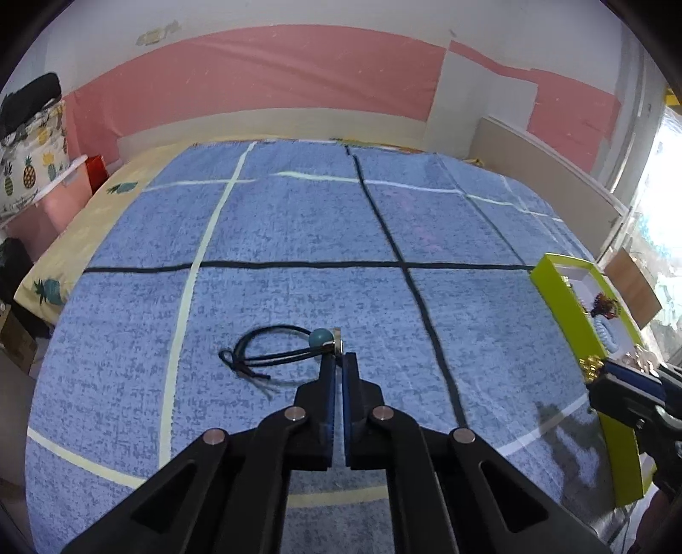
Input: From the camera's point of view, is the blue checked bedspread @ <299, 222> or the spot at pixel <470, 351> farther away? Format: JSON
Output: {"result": "blue checked bedspread @ <299, 222>"}
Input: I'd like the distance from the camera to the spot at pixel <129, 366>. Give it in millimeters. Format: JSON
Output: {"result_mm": 117}
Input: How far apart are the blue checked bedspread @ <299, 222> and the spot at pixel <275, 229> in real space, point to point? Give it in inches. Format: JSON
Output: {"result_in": 0.9}
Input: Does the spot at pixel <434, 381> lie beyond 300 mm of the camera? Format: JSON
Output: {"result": false}
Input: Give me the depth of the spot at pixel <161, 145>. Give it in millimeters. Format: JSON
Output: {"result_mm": 1006}
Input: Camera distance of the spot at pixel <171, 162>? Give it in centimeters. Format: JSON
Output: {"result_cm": 31.8}
